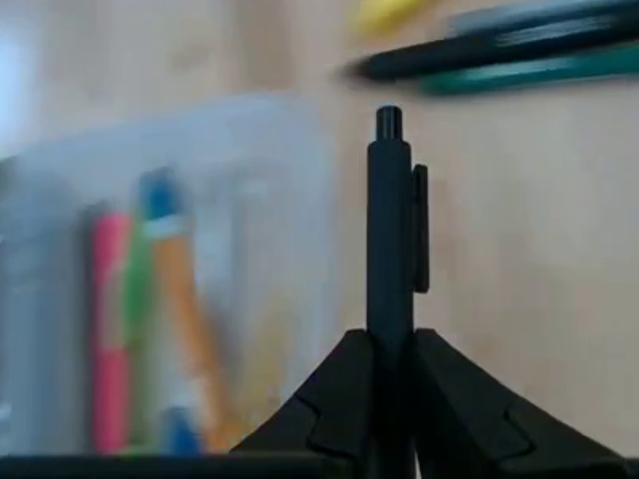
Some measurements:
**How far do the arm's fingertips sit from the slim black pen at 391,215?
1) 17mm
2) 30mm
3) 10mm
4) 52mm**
2

